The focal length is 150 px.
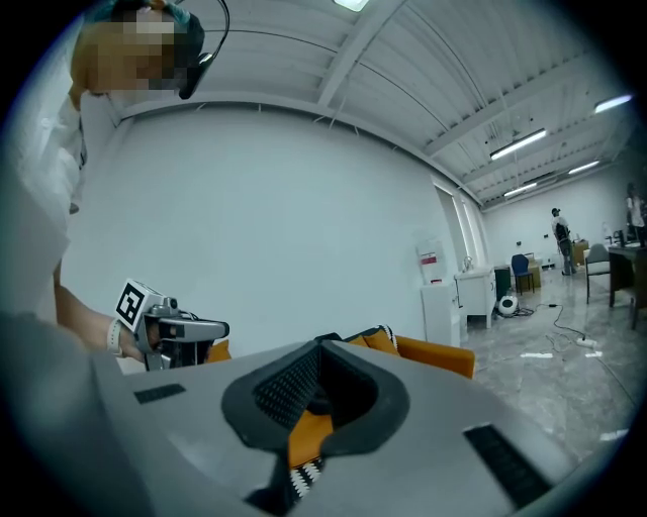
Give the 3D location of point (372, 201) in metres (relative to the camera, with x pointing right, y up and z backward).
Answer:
(0.452, 0.558, -1.344)

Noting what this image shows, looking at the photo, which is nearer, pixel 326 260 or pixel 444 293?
pixel 326 260

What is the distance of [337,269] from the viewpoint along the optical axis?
41.88 inches

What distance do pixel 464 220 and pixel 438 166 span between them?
1.537 meters

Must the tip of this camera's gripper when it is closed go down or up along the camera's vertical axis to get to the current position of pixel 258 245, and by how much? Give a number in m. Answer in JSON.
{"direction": "up", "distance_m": 0.144}

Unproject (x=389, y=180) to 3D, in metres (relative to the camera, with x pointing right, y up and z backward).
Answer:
(0.742, 0.917, -1.540)

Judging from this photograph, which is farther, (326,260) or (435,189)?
(435,189)

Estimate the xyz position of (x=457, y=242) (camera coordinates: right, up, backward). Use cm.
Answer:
(252.4, 34.4, -235.4)

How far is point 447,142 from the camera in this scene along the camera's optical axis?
5.068 ft

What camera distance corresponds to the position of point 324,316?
37.92 inches

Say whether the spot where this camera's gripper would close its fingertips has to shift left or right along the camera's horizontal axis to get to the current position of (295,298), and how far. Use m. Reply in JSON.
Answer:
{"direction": "left", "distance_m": 0.168}

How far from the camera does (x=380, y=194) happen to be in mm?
1417

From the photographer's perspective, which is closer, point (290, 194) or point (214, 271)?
point (214, 271)

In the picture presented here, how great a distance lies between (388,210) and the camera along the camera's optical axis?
1414 millimetres

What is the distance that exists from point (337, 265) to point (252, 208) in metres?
0.684

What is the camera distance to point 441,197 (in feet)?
7.877

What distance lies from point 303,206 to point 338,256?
0.437 meters

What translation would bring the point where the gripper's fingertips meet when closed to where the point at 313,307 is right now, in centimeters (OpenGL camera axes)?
(-5.9, -24.4, -84.2)

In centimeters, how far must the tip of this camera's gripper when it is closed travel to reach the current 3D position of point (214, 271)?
88.5

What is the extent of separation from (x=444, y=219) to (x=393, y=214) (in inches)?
50.63

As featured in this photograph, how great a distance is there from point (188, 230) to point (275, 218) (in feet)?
1.782

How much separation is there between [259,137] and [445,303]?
85.36 inches

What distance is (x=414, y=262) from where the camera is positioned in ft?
4.723

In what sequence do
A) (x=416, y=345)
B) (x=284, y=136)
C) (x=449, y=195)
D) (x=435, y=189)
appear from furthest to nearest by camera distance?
1. (x=449, y=195)
2. (x=435, y=189)
3. (x=284, y=136)
4. (x=416, y=345)

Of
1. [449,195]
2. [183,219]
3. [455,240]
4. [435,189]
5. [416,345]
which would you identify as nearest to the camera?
[183,219]

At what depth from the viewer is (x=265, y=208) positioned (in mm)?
936

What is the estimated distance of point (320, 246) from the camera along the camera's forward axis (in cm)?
104.5
